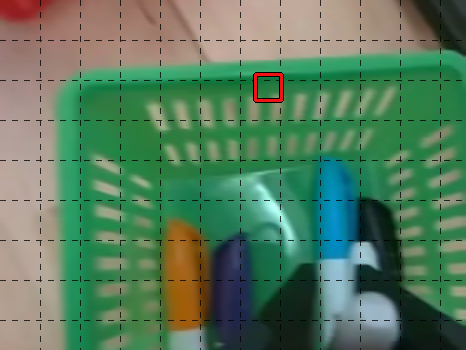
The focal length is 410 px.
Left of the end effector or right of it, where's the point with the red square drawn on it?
Left.
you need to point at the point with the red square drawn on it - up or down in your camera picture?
Up.
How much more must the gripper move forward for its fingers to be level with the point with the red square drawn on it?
About 2.2 centimeters.
